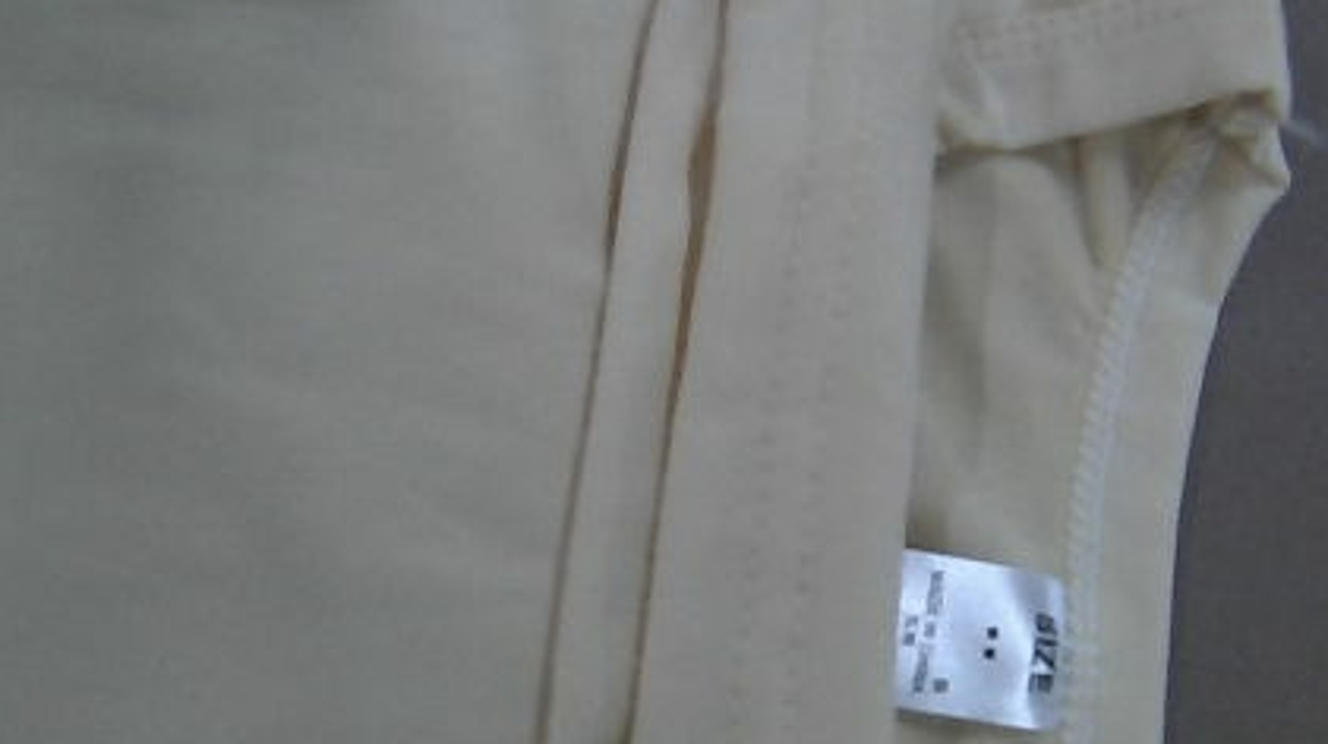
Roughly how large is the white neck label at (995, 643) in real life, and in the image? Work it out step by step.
Real size ≈ 2.3 cm
Edge pixels: (896, 629), (1065, 653)
Size in pixels = sqrt((1065 - 896)^2 + (653 - 629)^2) = 171 px
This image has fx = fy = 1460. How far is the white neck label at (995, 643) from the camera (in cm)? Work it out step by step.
Depth = focal length * real size / size in pixels = 1460 * 2.3 / 171 = 19.6 cm
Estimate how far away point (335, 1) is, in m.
0.180
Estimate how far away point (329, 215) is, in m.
0.177
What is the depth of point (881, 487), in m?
0.186
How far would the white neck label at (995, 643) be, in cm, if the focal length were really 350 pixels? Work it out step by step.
Depth = focal length * real size / size in pixels = 350 * 2.3 / 171 = 4.7 cm
